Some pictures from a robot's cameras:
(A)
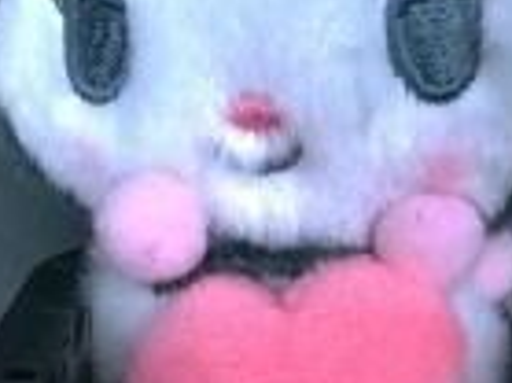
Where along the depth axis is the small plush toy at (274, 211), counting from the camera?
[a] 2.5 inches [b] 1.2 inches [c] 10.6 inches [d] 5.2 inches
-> a
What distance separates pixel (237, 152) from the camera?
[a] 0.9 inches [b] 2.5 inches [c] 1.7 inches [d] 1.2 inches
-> b
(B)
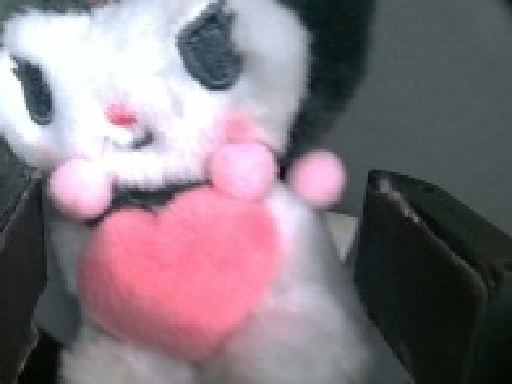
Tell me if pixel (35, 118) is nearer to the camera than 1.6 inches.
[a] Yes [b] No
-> b
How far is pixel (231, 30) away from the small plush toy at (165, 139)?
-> 0.8 inches.
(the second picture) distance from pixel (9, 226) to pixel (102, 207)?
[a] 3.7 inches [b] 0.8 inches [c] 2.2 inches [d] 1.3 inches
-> b
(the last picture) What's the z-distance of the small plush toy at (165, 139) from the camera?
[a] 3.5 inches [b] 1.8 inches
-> a
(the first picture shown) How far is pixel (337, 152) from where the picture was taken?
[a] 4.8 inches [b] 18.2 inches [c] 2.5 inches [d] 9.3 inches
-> c
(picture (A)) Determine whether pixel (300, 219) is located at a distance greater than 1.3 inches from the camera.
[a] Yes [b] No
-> a
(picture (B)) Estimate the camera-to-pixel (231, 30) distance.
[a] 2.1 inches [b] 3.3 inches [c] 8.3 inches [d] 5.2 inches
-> b
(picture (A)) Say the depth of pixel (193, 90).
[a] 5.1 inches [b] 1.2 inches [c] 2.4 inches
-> c
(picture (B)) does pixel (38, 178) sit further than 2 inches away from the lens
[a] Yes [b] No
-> a
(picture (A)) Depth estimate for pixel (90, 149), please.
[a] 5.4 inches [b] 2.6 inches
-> b
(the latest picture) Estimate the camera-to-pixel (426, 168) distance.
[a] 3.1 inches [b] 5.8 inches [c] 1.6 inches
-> b
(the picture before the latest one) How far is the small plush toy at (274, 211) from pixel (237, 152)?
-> 0.2 inches.
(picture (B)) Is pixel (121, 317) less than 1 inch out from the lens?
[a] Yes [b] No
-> b
